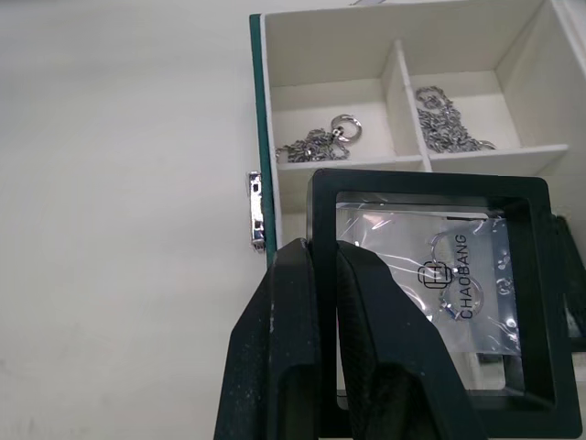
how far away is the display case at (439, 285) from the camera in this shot 10.2 centimeters
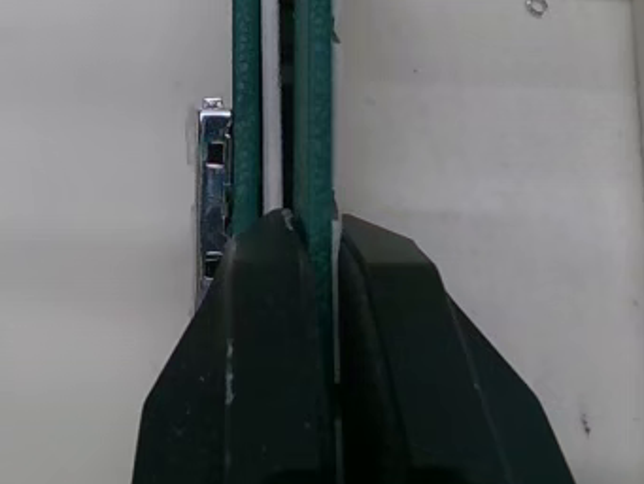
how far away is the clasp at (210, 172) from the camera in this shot 11.5 centimeters
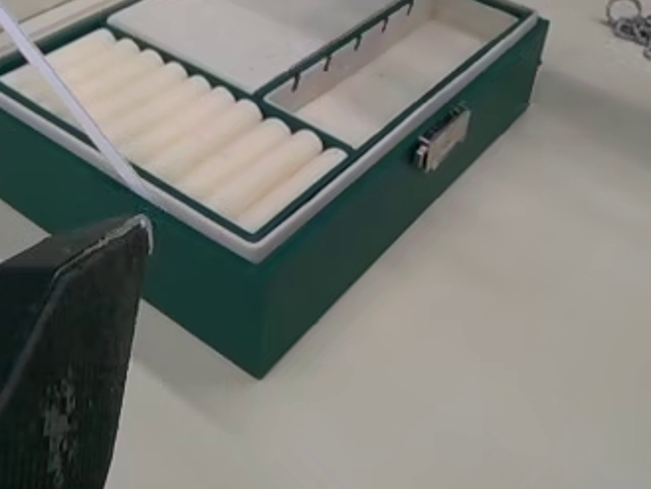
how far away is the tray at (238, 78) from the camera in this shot 34.8 centimeters
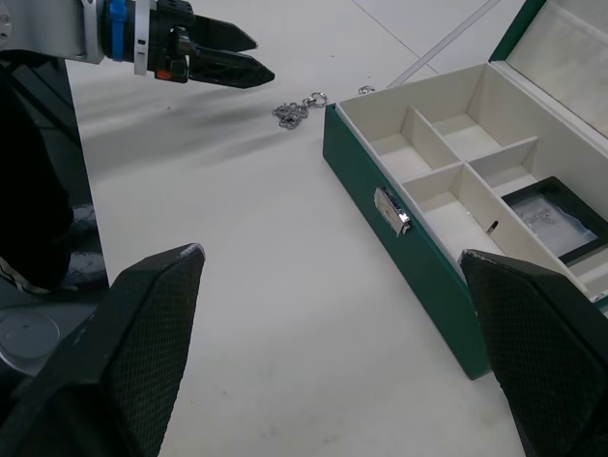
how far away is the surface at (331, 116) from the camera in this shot 30.8 centimeters
